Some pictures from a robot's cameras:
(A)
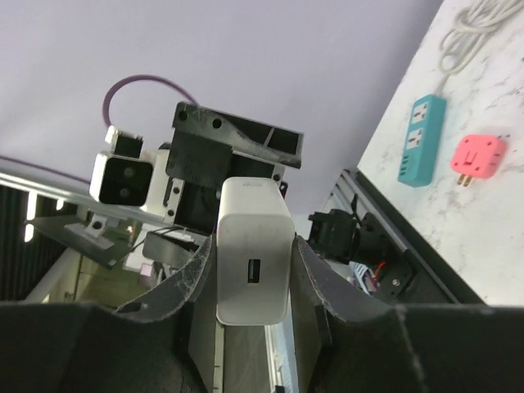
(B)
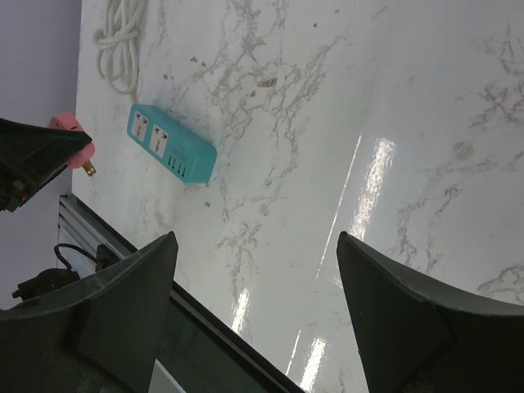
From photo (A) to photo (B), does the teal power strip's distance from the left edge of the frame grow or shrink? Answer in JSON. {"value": "shrink"}
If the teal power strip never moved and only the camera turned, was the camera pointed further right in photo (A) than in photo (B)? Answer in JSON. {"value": "no"}
